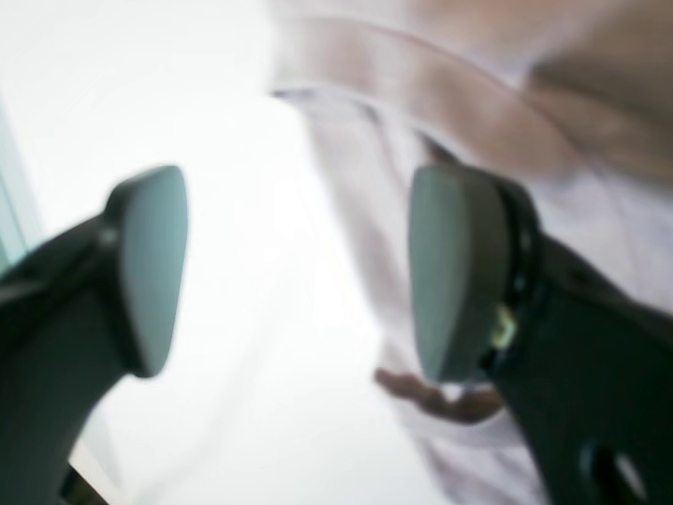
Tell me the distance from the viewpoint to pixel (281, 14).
Estimated at 17.9 centimetres.

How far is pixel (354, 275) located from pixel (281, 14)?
Looks like 10.8 centimetres.

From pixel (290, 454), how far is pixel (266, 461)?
About 3.5 centimetres.

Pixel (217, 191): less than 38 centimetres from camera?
yes

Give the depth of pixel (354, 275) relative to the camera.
Approximately 22.1 centimetres.

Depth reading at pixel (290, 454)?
It's about 33.3 centimetres away.

